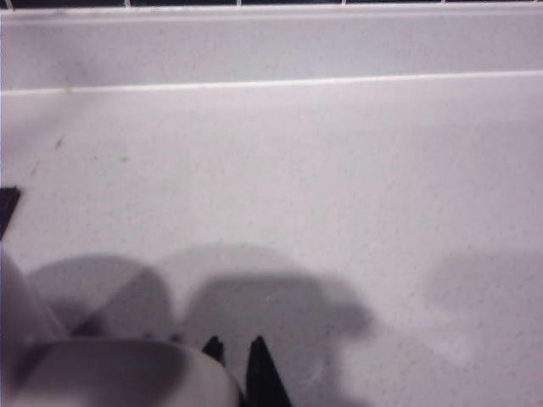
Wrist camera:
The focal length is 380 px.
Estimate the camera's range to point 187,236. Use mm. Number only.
204
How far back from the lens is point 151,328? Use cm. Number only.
16.9
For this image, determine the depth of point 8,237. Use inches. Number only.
7.8
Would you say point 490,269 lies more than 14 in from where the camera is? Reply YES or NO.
NO
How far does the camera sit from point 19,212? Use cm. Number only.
21.1
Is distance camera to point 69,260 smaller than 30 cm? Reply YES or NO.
YES
